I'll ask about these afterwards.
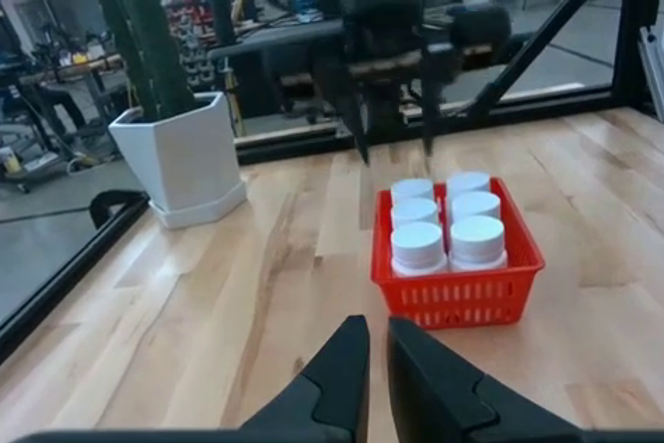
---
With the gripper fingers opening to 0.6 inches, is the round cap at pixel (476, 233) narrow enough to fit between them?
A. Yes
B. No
B

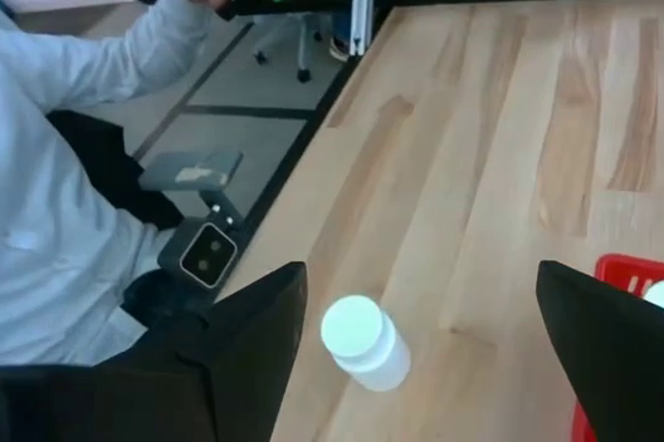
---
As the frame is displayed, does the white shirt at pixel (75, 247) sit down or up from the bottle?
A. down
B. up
B

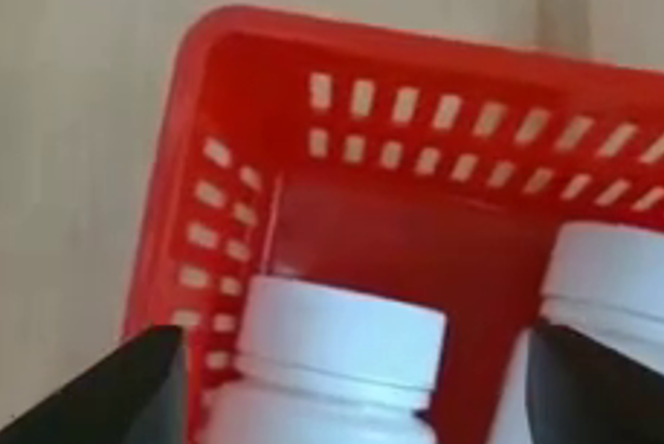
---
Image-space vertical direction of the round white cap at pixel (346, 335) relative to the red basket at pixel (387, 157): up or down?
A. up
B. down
B

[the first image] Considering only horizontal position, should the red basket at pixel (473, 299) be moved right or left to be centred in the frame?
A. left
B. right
A

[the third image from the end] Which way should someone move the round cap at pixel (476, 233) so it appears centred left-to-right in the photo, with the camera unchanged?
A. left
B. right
A

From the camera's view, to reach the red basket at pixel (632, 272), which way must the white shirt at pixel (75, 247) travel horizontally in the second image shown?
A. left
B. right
B

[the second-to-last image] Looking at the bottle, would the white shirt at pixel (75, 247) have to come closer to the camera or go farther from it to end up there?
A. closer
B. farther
A

